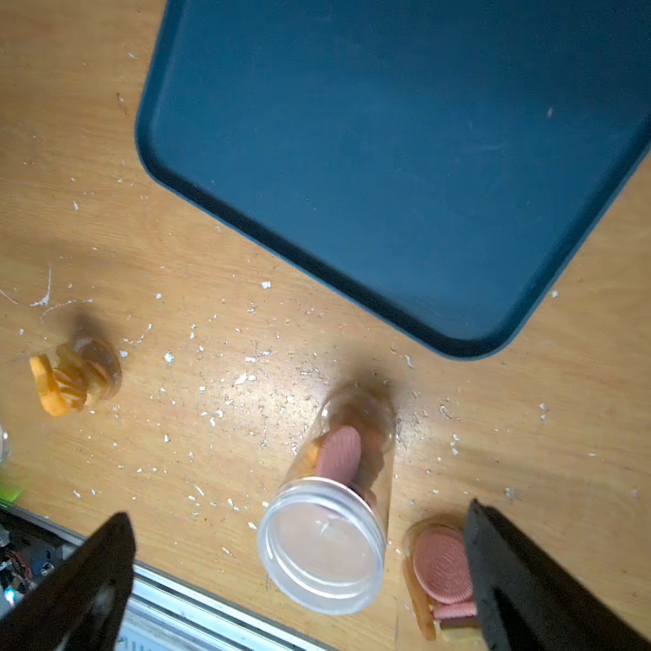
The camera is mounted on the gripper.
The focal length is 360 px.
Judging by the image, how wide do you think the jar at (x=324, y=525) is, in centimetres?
6.2 centimetres

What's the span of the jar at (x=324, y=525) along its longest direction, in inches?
5.4 inches

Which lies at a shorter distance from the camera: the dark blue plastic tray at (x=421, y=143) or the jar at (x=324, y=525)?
the jar

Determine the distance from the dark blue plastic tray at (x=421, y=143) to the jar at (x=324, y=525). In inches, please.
8.6 inches

